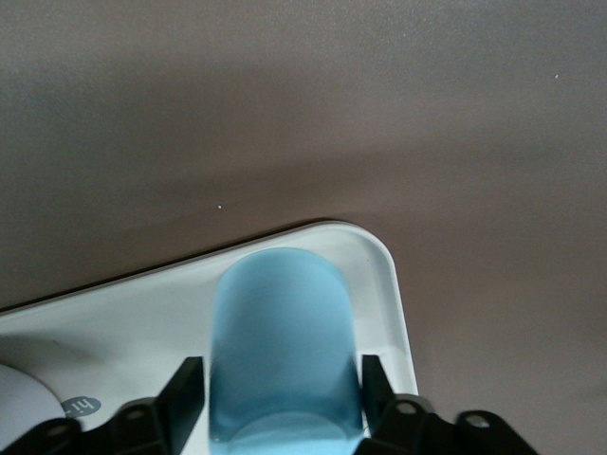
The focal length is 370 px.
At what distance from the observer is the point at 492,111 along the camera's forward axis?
0.172 m

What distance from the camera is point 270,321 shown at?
14.2 cm

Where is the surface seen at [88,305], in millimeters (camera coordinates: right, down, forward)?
(-114, 39, 191)

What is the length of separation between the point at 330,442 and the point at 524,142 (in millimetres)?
163

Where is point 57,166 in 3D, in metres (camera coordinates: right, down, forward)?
(-0.111, -0.029, 0.163)

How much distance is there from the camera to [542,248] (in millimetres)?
208

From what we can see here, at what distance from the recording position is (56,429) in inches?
3.99

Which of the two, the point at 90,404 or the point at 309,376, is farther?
the point at 90,404

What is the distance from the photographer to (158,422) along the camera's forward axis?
10.9cm

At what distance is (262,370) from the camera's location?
128 mm

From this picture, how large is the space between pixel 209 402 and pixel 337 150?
11.9cm

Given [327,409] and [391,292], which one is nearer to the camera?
[327,409]

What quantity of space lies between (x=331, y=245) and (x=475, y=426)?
0.352ft

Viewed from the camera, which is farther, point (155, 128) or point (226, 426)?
point (155, 128)

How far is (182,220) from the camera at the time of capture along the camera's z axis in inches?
7.05

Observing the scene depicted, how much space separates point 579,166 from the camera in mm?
189

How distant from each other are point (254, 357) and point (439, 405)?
0.596 ft

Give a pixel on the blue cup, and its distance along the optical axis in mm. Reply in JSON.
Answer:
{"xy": [284, 354], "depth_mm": 132}
